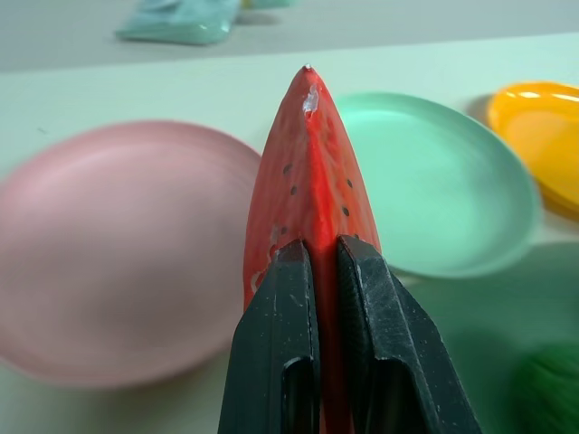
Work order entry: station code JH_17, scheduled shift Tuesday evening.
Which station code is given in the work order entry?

The station code is JH_17.

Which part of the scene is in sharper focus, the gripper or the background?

The gripper is in sharper focus, while the background is blurry.

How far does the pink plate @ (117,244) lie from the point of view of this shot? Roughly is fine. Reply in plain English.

Relative to the camera, the pink plate @ (117,244) sits at a depth of 24cm.

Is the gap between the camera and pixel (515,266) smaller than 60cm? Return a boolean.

true

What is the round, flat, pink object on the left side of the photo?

It is a plate.

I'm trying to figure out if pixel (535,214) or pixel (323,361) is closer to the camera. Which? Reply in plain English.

From the camera's viewpoint, the closer of pixel (535,214) and pixel (323,361) is pixel (323,361).

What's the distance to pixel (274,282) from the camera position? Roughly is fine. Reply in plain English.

The distance between the lens and pixel (274,282) is 7cm.

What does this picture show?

A black gripper holds a red, dark-speckled object shaped like a watermelon slice above a pale surface with several colourful plates.

